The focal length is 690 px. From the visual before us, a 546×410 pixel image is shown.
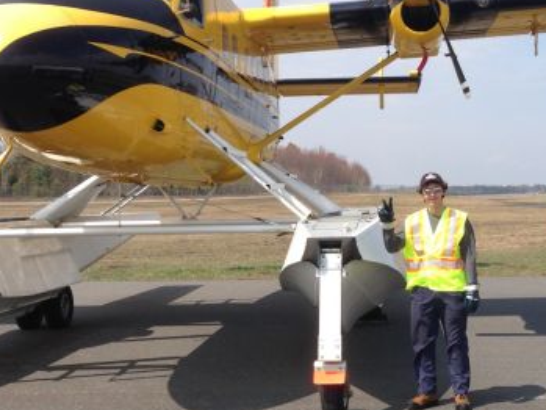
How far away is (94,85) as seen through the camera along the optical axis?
5.47 m

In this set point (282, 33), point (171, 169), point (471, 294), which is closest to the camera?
point (471, 294)

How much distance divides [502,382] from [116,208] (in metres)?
5.85

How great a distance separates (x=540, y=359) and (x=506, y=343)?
744 mm

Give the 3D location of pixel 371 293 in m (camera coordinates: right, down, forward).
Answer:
(0.89, 0.80, 6.18)

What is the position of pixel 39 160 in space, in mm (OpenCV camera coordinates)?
(-2134, -412, 6714)

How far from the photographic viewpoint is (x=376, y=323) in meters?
8.79

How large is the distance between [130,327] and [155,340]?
39.0 inches

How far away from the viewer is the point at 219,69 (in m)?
7.45

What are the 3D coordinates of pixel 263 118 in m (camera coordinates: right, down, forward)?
(-0.12, -1.19, 9.51)

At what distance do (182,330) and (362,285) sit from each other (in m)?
3.42

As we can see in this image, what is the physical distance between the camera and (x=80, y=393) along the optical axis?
20.1 feet

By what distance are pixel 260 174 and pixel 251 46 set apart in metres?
2.45

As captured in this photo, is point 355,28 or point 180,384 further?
point 355,28

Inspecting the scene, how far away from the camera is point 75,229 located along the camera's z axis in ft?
21.5

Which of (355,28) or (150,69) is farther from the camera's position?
(355,28)

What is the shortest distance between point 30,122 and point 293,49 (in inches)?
203

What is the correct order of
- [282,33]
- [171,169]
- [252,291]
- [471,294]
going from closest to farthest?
[471,294]
[171,169]
[282,33]
[252,291]

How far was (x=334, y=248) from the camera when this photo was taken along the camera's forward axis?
563cm

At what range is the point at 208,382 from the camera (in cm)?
622

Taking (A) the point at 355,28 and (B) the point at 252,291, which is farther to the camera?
(B) the point at 252,291

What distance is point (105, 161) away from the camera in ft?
21.1

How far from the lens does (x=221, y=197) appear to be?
226ft
